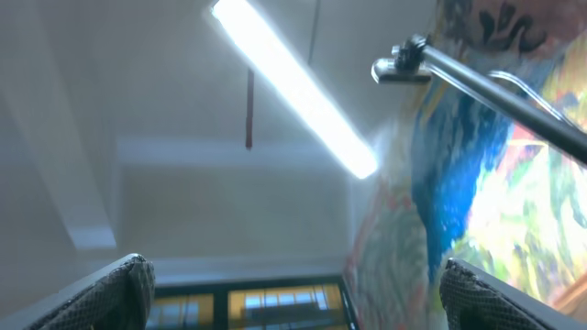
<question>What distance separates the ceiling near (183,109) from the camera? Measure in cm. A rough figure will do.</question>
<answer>About 179 cm</answer>
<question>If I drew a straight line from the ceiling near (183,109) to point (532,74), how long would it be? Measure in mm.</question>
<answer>About 1730 mm</answer>
